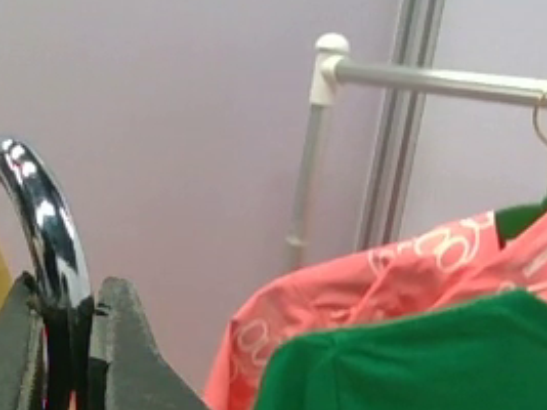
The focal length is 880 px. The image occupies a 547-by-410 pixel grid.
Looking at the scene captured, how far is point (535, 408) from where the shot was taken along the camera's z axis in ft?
1.871

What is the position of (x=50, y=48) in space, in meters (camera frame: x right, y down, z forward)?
(-0.211, -0.148, 0.808)

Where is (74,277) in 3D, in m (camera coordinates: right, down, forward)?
(-0.028, 0.010, 0.123)

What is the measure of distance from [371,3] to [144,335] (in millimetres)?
963

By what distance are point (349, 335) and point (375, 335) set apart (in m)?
0.016

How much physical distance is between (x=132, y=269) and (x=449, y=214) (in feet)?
1.125

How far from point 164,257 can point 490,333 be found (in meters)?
0.430

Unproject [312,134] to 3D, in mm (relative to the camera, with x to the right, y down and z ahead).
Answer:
(33, -67, 849)

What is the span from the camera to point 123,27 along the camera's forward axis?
0.850 m

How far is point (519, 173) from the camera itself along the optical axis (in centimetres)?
92.3

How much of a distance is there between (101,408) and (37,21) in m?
0.759

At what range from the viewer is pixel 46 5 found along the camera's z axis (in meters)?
0.800

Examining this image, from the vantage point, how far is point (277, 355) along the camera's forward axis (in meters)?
0.573

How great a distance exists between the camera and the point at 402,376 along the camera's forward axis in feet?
1.856

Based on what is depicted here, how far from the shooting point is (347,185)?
1.027 m

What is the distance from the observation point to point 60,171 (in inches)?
32.79

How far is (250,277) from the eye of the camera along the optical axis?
38.81 inches
